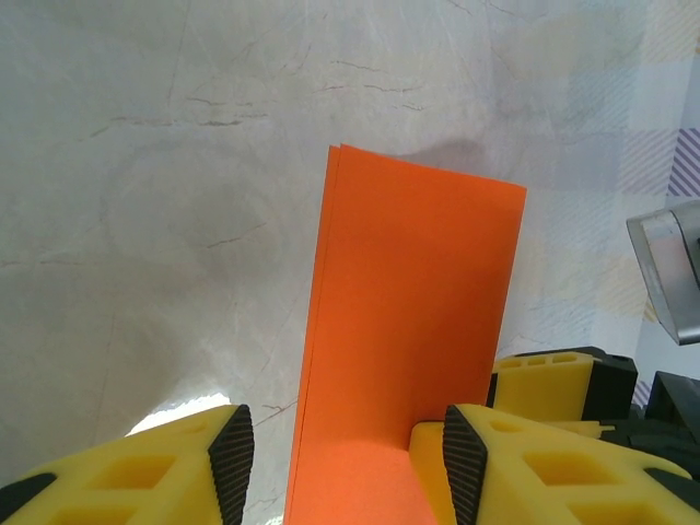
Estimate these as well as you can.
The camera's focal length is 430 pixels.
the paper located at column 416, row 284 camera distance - 0.150 metres.
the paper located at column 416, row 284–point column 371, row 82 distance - 0.068 metres.
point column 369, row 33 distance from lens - 0.124 metres.
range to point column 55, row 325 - 0.080 metres.
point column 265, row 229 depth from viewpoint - 0.110 metres.
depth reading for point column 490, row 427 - 0.077 metres.
